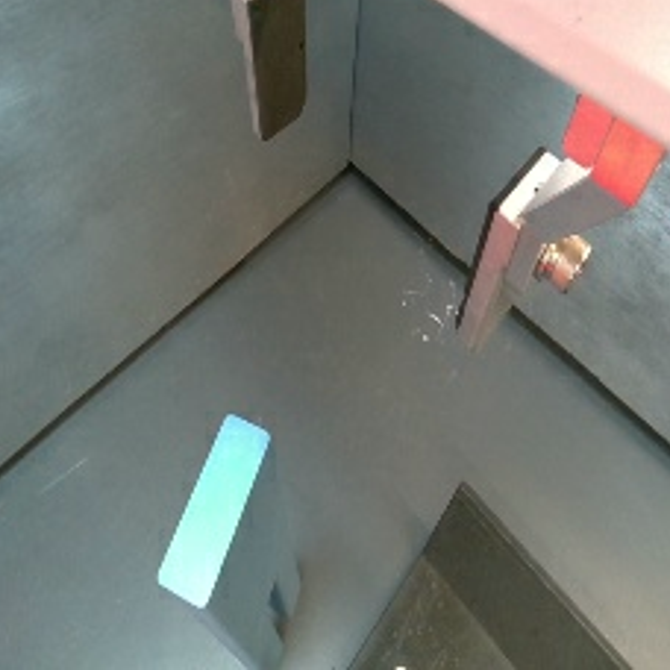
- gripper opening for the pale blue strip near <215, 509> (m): 0.015
